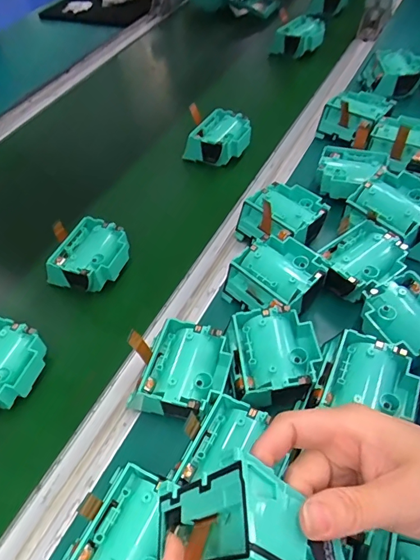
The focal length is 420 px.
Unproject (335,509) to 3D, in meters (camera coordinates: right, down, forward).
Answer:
(0.053, 0.097, 0.176)

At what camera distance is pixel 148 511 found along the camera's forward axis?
0.879 feet

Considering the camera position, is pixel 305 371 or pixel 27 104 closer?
pixel 305 371

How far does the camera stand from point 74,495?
1.026 feet

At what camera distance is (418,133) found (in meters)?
0.52

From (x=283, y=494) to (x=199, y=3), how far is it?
102.1cm

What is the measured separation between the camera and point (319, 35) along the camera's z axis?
747 mm

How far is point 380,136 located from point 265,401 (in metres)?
0.37

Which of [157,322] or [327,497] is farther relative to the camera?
[157,322]

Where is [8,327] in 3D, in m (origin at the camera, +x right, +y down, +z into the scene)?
(-0.182, 0.043, 0.375)

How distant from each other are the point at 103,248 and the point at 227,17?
2.406 ft

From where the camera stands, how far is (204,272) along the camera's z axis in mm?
445

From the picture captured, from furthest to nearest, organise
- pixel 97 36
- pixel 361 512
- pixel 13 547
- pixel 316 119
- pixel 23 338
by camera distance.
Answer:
pixel 97 36, pixel 316 119, pixel 23 338, pixel 13 547, pixel 361 512

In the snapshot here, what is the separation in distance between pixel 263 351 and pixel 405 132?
0.32m

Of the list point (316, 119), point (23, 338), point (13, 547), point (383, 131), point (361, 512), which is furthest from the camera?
point (316, 119)

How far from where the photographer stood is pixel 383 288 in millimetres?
370

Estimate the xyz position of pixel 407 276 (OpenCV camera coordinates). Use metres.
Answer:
(0.177, -0.003, 0.380)

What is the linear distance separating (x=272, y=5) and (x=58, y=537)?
3.419 feet

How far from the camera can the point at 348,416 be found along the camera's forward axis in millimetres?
203

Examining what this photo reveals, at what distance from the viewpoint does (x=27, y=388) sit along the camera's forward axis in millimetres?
357

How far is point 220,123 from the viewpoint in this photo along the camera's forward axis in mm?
577

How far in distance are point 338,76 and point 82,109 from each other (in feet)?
1.48

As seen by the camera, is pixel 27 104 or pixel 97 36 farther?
pixel 97 36
